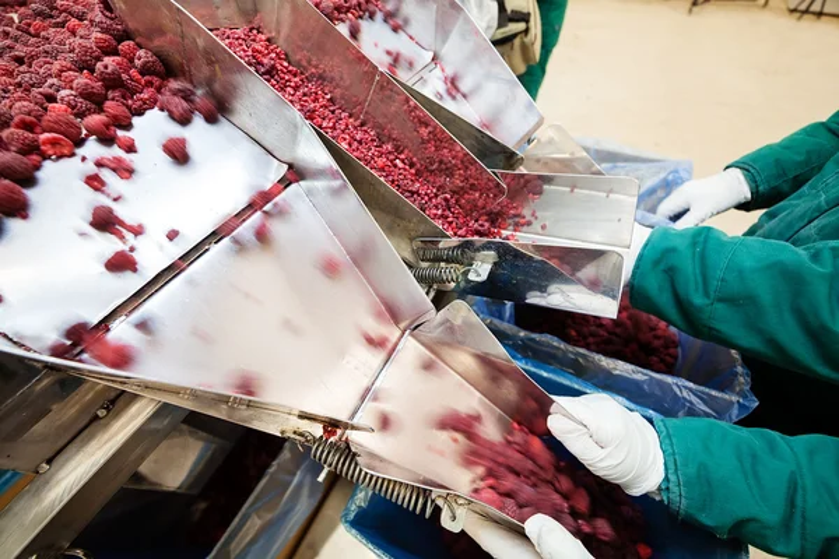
**Question:** Could you tell me how far apart the white glove near (611, 442) and the coil spring near (368, 480) really are (millimetres)? Digits only.
**Answer:** 218

**Question:** What is the distance between the camera and pixel (74, 162) (millimetres)? Digits only.
**Answer:** 434

**Question:** Is the coil spring near (368, 480) at less than 700 millimeters from the camera?
**Answer:** yes

